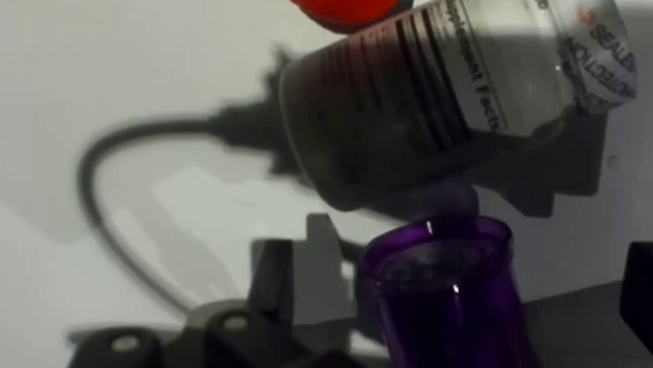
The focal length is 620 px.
Q1. What is the depth value of the surface at (433, 274) in millimeters? Return JSON.
A1. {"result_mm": 165}

Q2. What's the z-distance of the surface at (613, 125) from the camera in millimeters? Return JSON.
A2. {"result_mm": 184}

Q3. Compute the norm of the vector from the surface at (353, 328) to the surface at (613, 125). [millimeters] Return JSON.
A3. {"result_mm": 112}

Q4. Tell me if the surface at (208, 52) is farther away than the surface at (48, 349). Return JSON.
A4. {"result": false}

Q5. If you stretched a string from the surface at (48, 349) straight to the surface at (496, 356), how long would it be in millimeters? Return JSON.
A5. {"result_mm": 190}

Q6. How far from the camera would you say the surface at (496, 356) is in millimeters? Return JSON.
A6. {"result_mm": 163}

